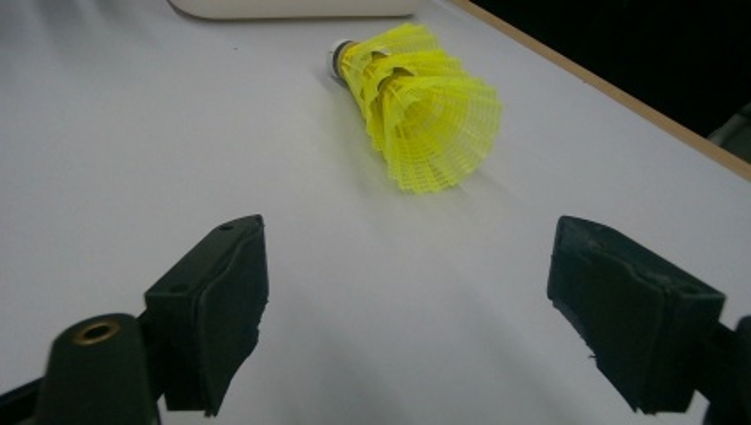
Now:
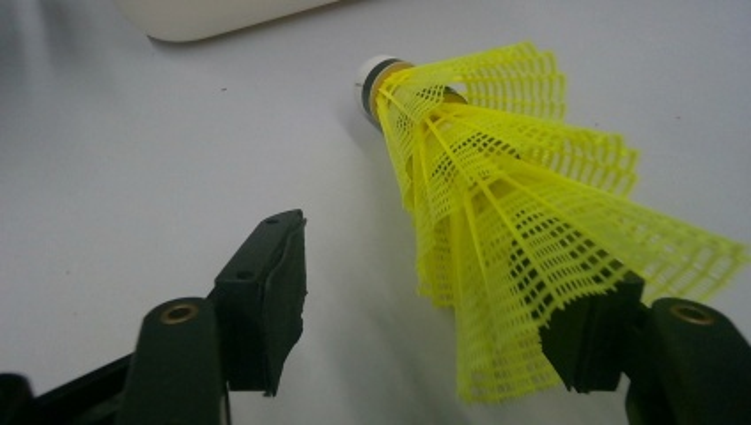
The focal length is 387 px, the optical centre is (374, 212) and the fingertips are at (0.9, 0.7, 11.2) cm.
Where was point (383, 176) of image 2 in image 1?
[345, 114]
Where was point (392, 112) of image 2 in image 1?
[350, 71]
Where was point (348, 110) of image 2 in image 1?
[322, 70]
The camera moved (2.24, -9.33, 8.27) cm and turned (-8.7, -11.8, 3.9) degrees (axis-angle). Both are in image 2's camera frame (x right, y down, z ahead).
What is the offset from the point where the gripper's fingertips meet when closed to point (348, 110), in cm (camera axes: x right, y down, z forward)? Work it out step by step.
Same point in image 1: (322, 70)
Lens distortion: small
Without the rotation = (322, 70) rotated by (8.7, 11.8, -3.9) degrees = (389, 2)
Parallax in y = 2 - 110 = -108 px
Pixels from centre = 2 - 212 = -210 px
Depth = (focal length * move down - pixels from centre * move ahead) / parallax = (387 * (-9.33) - (-210) * 8.27) / (-108) = (-3610.71 - (-1736.7)) / (-108) = -1874.01 / (-108) = 17.4 cm
Right of the camera = (x - centre x) * depth / focal length = (348 - 374) * 17.4 / 387 = -1.2 cm
Down from the camera = (y - centre y) * depth / focal length = (110 - 212) * 17.4 / 387 = -4.6 cm
Offset = (right, down, depth) - fingertips = (-1.2, -4.6, 17.4) - (0.9, 0.7, 11.2) = (-2.1, -5.3, 6.2) cm
Between the fingers? no
